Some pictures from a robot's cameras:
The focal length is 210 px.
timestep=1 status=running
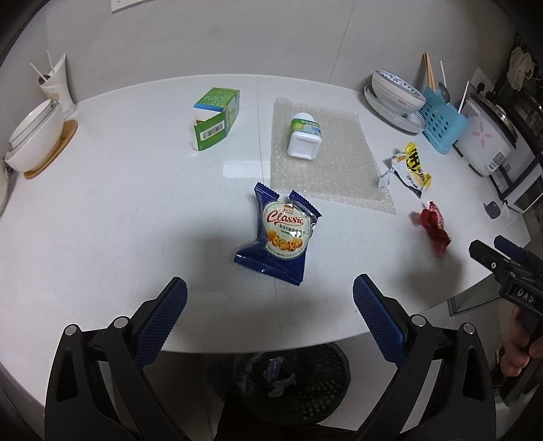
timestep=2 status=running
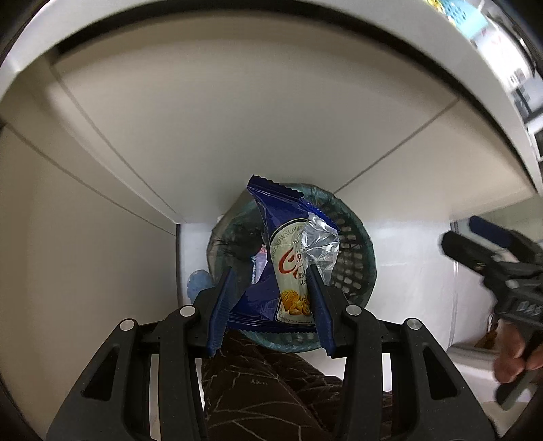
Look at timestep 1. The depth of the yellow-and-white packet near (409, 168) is 30.9 centimeters.
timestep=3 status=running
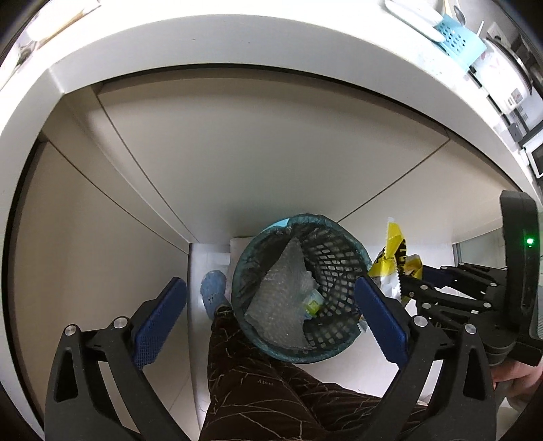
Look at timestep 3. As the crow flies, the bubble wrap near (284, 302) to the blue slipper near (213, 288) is 44.6 centimeters.
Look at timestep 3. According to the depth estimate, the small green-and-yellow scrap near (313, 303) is 49.8 centimeters from the camera.
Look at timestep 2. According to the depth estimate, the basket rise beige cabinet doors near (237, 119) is 19.4 centimeters from the camera.
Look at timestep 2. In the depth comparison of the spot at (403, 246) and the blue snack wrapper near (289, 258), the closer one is the blue snack wrapper near (289, 258).
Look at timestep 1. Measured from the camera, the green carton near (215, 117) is 24.3 centimeters away.
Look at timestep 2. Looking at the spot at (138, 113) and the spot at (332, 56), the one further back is the spot at (138, 113).
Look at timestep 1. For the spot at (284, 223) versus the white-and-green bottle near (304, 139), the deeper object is the white-and-green bottle near (304, 139).
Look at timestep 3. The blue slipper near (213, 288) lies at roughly 75.8 centimeters from the camera.
